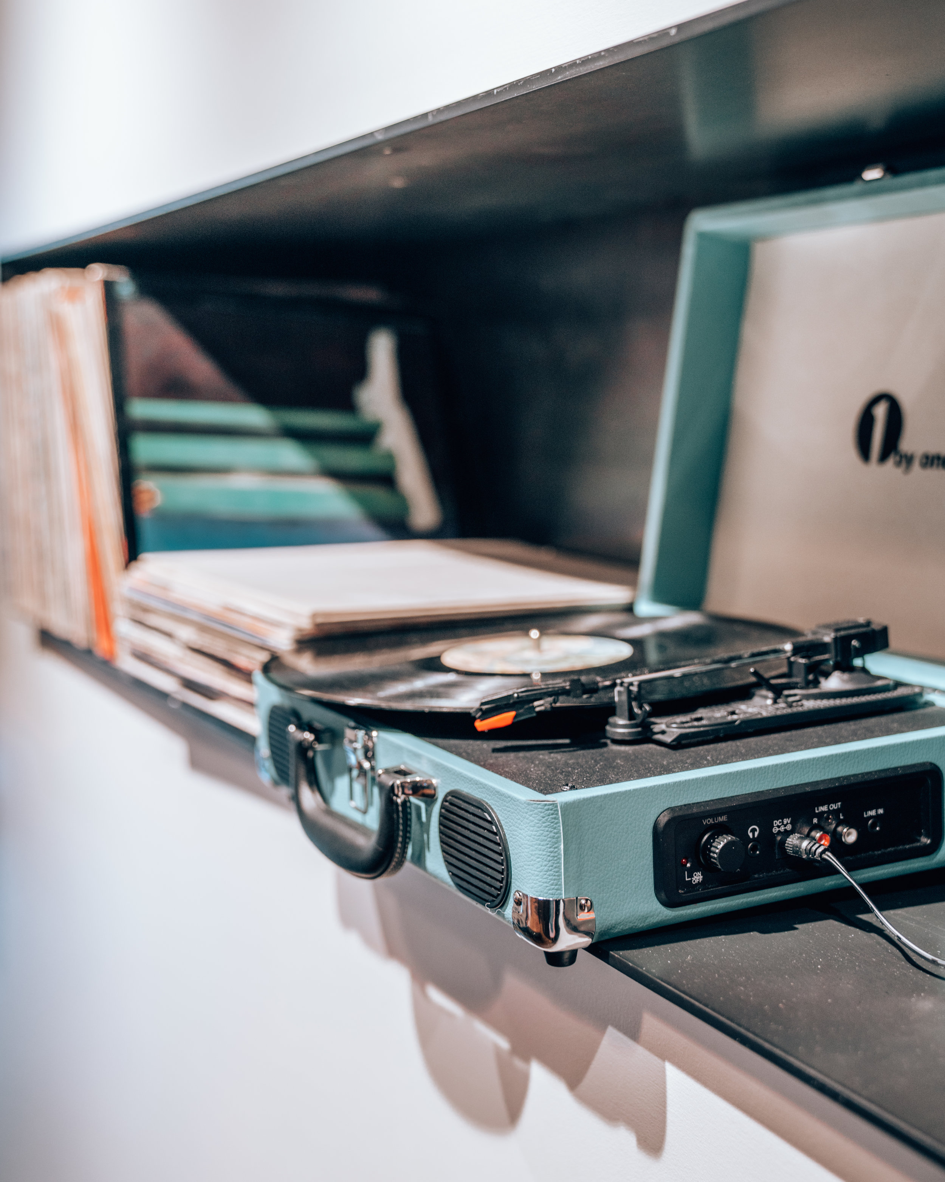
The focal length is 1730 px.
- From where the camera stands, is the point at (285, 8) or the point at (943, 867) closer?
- The point at (943, 867).
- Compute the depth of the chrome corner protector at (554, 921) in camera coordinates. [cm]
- 77.1 centimeters.
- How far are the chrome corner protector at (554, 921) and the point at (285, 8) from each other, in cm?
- 62.5 centimeters.
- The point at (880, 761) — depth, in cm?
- 83.3 centimeters.
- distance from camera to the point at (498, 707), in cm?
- 84.7 centimeters.
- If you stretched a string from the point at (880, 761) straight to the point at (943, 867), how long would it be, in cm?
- 7.7 centimeters.
